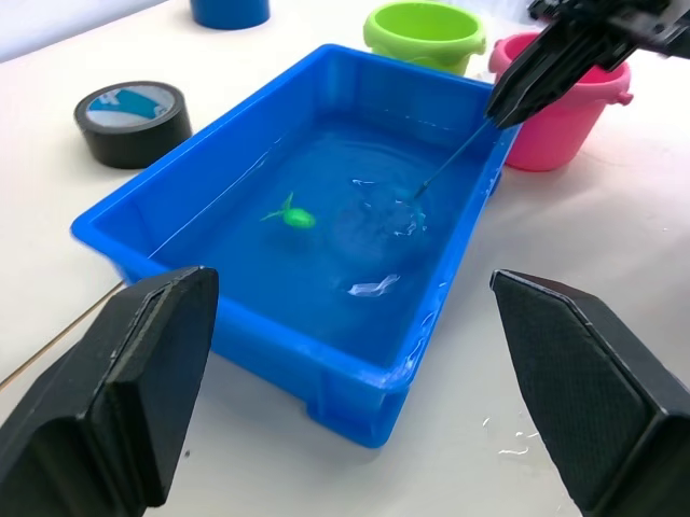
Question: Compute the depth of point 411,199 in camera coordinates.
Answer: Around 33.2 centimetres.

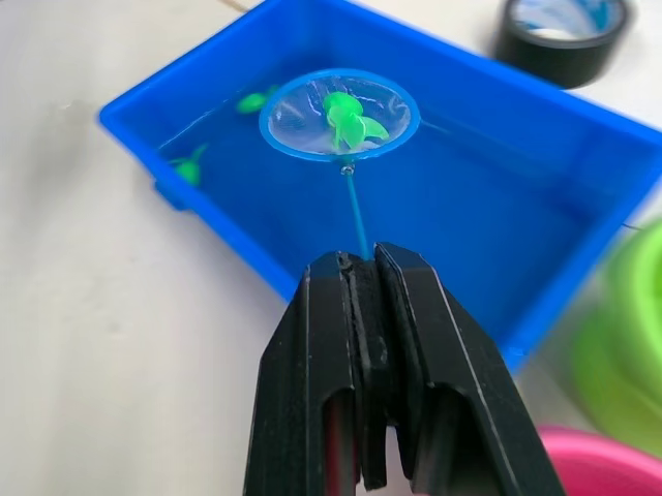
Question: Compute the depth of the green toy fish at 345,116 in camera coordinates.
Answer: Around 20.2 centimetres.

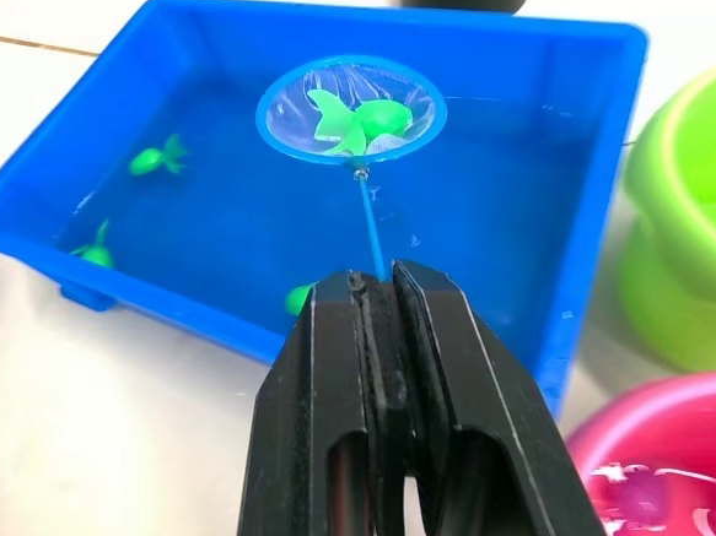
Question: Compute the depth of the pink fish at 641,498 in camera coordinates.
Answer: Around 17.3 centimetres.

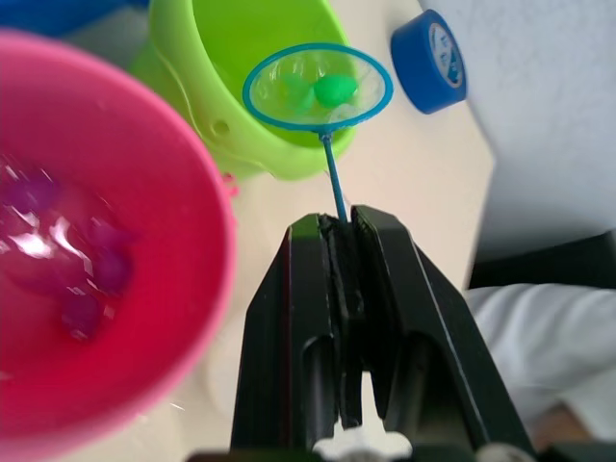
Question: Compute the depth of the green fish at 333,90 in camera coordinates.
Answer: Around 18.2 centimetres.

